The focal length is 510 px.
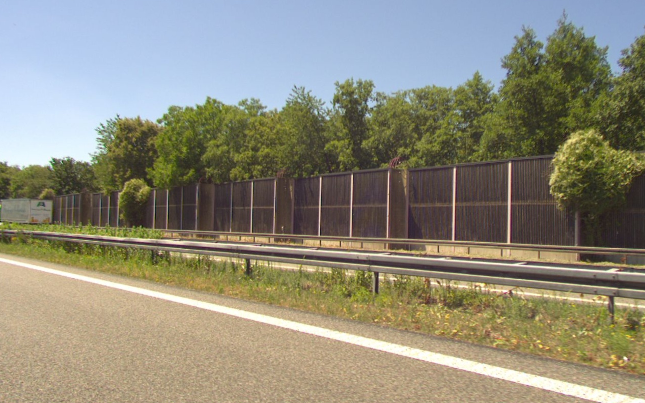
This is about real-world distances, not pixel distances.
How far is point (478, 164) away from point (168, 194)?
35.9m

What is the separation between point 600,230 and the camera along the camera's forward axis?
81.9 ft

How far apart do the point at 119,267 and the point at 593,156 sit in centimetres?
2178

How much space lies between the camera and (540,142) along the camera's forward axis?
29752 mm

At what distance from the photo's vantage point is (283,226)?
43.5 metres

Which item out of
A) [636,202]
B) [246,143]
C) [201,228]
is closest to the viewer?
[636,202]

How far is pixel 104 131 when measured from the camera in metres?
70.3

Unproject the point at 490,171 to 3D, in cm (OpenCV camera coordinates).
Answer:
(986, -170, 2931)

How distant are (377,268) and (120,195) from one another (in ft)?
195

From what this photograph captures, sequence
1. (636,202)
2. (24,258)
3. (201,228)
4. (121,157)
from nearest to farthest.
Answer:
1. (24,258)
2. (636,202)
3. (201,228)
4. (121,157)

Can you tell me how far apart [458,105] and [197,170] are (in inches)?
1109

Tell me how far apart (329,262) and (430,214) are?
79.8ft

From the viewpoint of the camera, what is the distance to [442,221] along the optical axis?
32150 millimetres

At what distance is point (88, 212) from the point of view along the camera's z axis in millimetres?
75737

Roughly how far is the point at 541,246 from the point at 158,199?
45.2 metres

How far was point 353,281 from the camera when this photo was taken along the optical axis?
11.4 metres

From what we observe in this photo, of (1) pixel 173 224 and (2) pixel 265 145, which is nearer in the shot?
(2) pixel 265 145

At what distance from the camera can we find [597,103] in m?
27.6

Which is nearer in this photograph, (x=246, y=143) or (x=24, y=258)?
(x=24, y=258)

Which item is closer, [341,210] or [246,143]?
[341,210]

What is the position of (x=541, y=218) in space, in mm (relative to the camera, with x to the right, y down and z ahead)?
(11699, 847, 26563)

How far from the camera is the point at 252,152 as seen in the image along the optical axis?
49.1 metres

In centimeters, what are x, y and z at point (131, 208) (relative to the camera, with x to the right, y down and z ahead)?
(-2293, 87, 6245)
